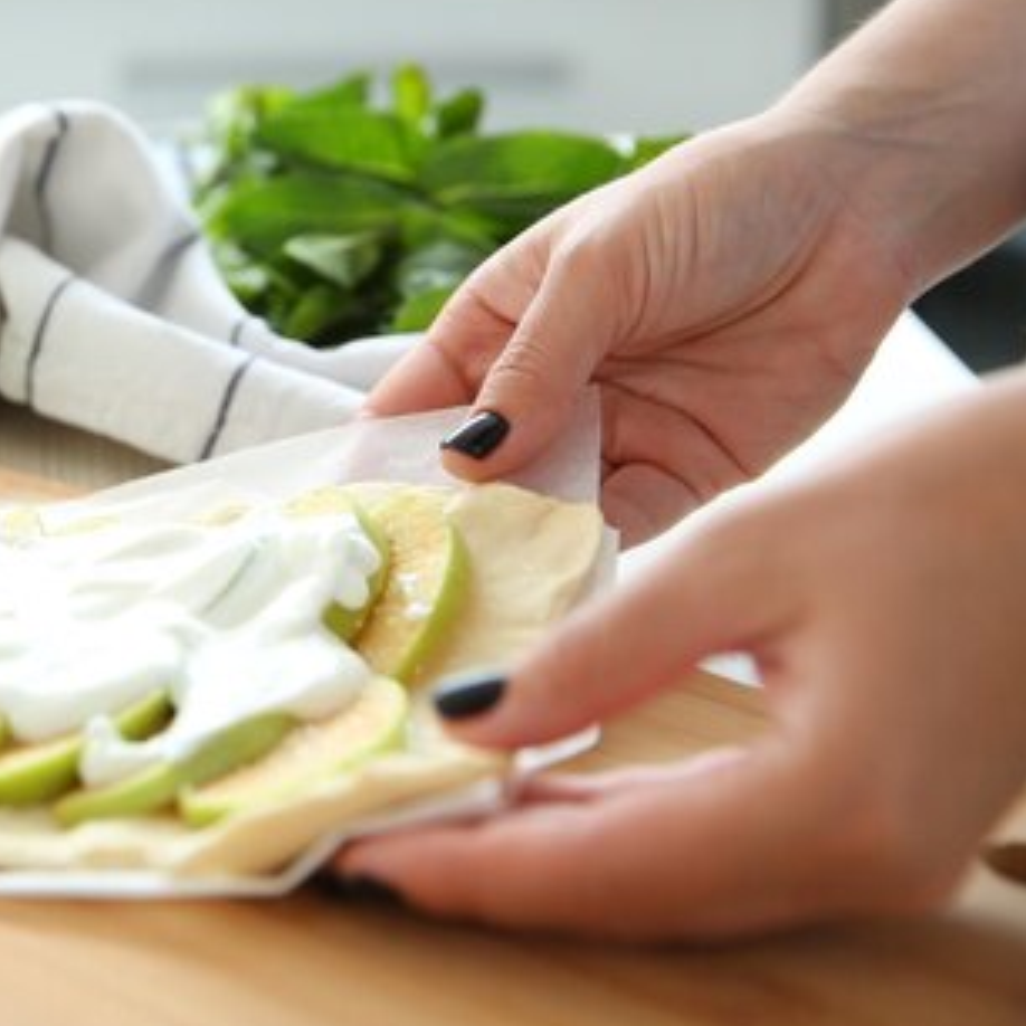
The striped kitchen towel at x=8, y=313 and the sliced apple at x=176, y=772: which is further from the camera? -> the striped kitchen towel
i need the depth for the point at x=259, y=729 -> approx. 808 mm
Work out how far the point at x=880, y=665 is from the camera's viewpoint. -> approx. 720 mm
